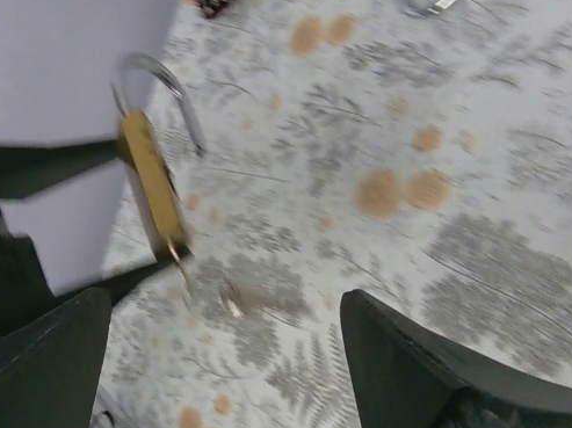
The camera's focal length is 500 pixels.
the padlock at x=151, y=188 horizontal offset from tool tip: 2.8 cm to the left
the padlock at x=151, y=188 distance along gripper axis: 5.4 cm
